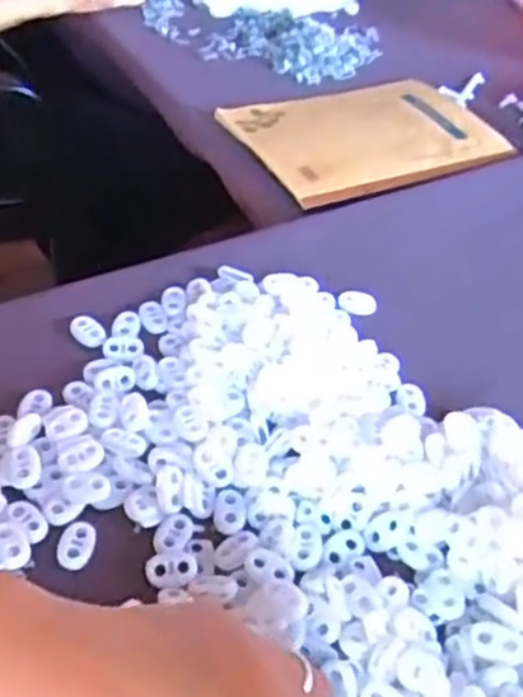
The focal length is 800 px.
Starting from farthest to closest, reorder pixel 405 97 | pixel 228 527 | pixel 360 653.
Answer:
pixel 405 97 > pixel 228 527 > pixel 360 653

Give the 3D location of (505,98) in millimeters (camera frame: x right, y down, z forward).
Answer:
(231, -238, 769)

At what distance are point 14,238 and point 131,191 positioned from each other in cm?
14.4

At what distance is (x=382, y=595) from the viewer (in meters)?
0.361

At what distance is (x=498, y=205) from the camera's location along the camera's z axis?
61.5 centimetres

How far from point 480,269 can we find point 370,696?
1.163ft

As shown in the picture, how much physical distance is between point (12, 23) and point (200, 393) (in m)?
0.490

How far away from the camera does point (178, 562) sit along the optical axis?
0.362 meters

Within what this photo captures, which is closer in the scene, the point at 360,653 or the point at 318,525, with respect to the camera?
the point at 360,653

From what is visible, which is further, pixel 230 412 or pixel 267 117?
pixel 267 117

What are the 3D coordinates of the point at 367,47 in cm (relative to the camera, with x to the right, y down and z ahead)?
(10.7, -30.5, 80.6)

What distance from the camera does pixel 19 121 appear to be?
0.795 m

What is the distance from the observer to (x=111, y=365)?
0.436 metres

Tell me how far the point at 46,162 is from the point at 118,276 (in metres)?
0.404

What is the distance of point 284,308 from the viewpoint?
0.475 metres

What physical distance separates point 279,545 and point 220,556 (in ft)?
0.089

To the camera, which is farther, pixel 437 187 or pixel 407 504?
pixel 437 187

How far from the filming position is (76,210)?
2.880 feet

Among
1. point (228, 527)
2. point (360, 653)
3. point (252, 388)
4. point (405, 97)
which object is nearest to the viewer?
point (360, 653)

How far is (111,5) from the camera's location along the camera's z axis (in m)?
0.766

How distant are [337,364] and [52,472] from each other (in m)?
0.165

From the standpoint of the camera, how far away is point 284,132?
65.7cm

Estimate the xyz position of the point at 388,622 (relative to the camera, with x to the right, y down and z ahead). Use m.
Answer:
(0.053, 0.114, 0.350)
